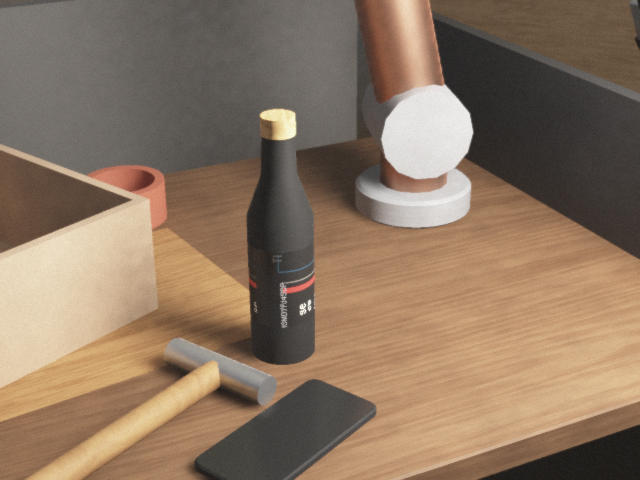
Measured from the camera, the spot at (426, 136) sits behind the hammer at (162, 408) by 325 mm.
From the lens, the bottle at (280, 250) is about 932 mm away.
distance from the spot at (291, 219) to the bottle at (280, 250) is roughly 30 mm
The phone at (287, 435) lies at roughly 870 mm from the camera.
